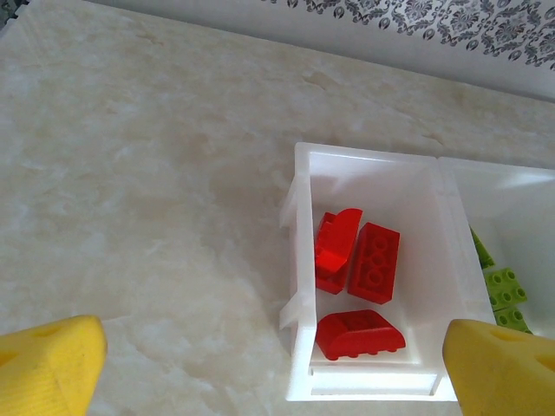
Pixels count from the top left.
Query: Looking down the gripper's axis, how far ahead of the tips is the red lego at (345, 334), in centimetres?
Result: 11.3 cm.
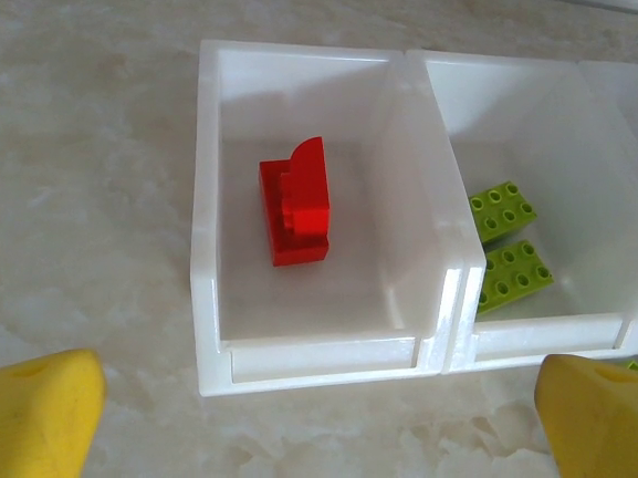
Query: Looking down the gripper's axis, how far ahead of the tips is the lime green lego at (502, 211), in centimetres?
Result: 18.8 cm.
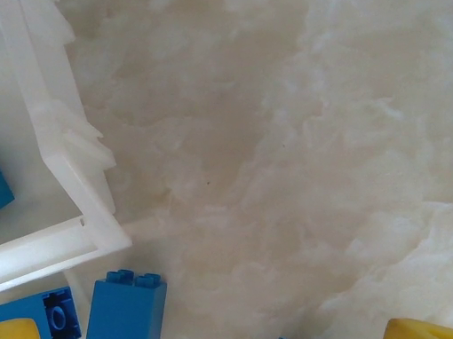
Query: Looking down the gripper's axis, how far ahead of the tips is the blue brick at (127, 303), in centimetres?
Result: 6.9 cm.
